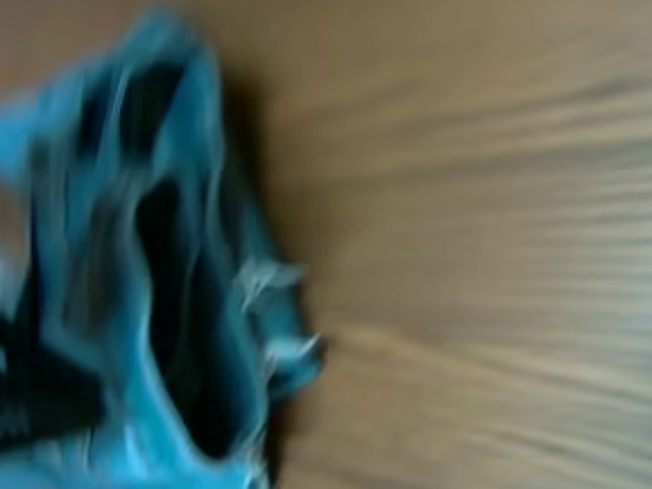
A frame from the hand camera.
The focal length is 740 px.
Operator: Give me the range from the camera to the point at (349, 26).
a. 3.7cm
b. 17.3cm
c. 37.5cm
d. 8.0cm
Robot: c
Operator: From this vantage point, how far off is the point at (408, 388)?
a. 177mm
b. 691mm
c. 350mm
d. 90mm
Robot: c
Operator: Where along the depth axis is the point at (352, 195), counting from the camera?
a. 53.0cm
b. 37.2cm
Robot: b
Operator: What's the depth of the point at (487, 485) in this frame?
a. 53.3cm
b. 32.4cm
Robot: b
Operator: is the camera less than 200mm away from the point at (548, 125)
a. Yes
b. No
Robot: b
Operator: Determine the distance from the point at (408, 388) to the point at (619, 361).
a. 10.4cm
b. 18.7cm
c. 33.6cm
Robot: a
